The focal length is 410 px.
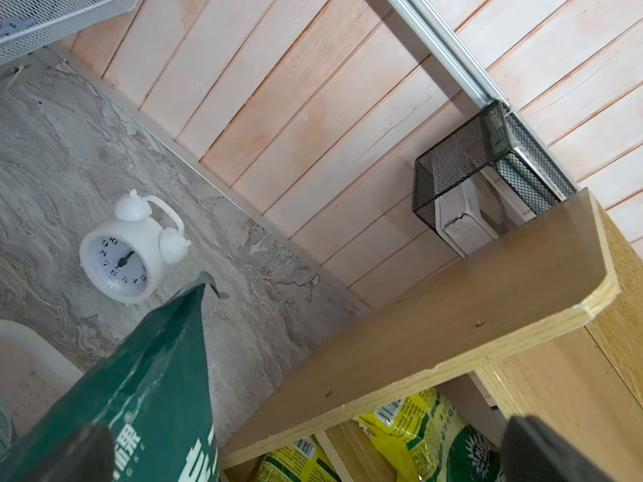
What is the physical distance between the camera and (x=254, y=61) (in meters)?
0.55

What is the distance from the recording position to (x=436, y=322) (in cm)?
35.8

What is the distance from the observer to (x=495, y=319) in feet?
0.93

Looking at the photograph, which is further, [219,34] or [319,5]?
[219,34]

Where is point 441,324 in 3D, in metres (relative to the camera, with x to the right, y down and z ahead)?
(0.095, 0.060, 0.341)

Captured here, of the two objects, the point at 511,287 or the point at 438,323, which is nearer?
the point at 511,287

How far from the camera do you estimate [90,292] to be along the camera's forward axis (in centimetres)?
43.7

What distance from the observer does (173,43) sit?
21.72 inches

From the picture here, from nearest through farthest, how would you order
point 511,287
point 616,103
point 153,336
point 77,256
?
point 153,336 < point 511,287 < point 77,256 < point 616,103

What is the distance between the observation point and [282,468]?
1.466 feet

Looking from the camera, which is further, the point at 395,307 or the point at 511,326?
the point at 395,307

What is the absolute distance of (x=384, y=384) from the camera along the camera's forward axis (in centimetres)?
31.1

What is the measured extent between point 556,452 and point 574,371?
330mm

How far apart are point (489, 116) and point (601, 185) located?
24.0 cm

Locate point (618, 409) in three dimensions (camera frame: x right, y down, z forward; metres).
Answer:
(0.266, 0.139, 0.398)

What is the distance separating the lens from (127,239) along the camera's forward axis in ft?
1.31

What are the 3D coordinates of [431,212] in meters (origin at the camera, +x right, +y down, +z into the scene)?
(0.129, -0.034, 0.491)

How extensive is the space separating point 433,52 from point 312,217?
308 millimetres

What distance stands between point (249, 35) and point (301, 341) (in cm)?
40.6

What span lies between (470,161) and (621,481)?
28.4 centimetres

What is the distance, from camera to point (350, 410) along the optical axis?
1.073 feet

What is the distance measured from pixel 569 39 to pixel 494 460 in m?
0.45

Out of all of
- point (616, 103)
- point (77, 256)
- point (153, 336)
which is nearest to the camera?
point (153, 336)
